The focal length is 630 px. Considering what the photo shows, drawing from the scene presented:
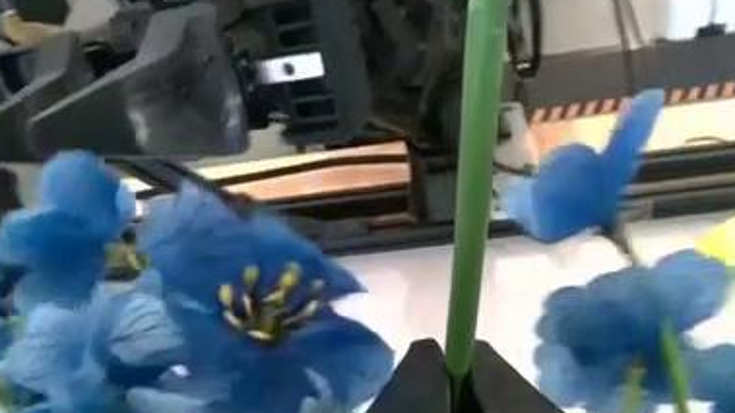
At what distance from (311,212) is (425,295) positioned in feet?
0.477

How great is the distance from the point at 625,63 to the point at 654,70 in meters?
0.140

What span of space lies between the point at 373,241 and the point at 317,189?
9.9 cm

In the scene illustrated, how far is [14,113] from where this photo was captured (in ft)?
0.741

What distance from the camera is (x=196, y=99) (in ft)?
0.821

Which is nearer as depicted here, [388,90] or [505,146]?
[388,90]

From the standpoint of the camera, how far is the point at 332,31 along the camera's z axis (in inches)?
9.60

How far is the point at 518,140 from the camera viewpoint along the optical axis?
22.57 inches

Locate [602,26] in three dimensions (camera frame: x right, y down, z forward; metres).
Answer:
(1.140, -0.869, 3.083)

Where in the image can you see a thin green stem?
[479,127]

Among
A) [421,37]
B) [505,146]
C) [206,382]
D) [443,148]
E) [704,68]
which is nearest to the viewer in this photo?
[206,382]

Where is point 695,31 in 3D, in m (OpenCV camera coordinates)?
(1.510, -0.800, 2.900)

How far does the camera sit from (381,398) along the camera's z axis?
0.259 ft

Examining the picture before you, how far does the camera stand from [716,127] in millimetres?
591

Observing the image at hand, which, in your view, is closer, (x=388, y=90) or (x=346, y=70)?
(x=346, y=70)

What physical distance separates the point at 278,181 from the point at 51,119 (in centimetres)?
41.6

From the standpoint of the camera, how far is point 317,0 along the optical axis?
240mm

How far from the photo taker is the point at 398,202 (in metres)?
0.555
